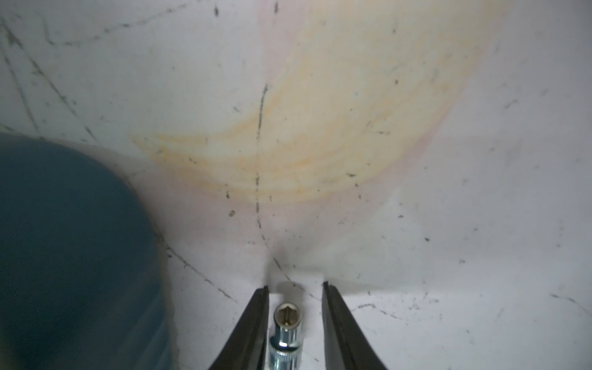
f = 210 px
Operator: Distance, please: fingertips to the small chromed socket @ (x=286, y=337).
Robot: I estimate 0.6 in.
